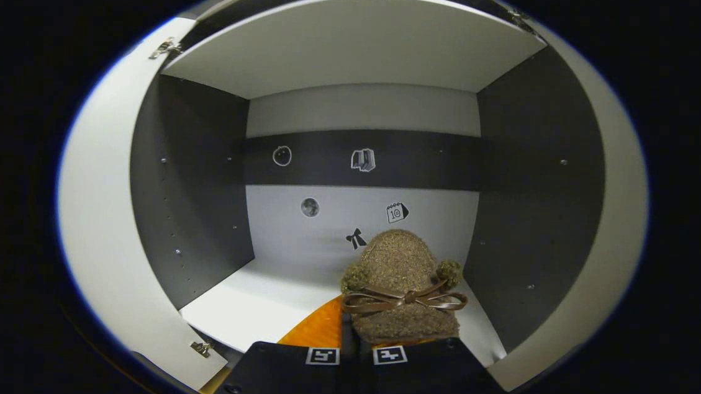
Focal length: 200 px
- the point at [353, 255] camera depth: 381 millimeters.
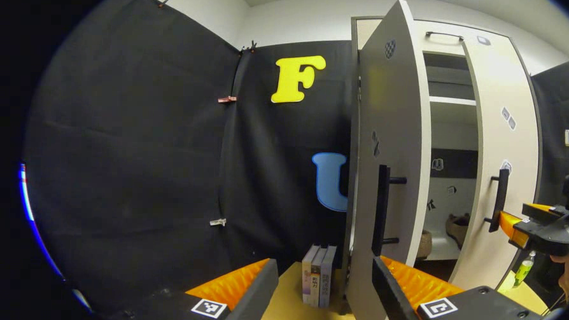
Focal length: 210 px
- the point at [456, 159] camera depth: 541 millimeters.
